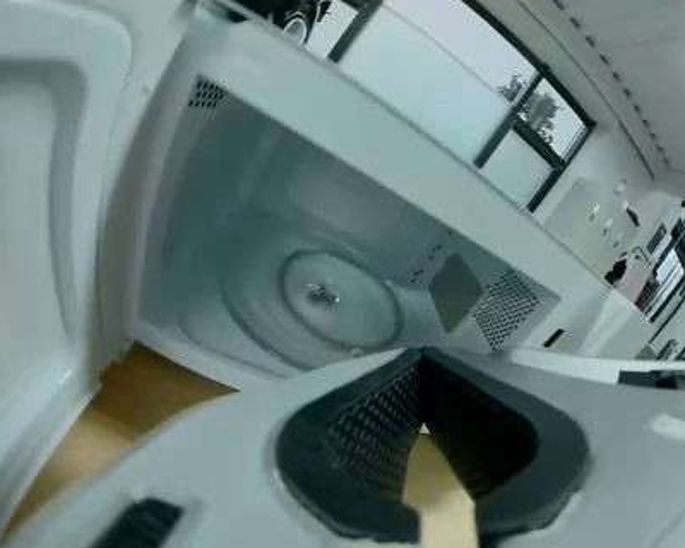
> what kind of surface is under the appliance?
It sits on a light brown, wood-coloured surface.
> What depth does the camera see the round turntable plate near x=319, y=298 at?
32.1 centimeters
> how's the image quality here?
A bit soft, with a cool tint and wide-angle distortion
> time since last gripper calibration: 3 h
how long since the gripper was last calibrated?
3 hours
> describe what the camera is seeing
A gripper is in front of an open, empty white microwave, with windows and a white room behind it.
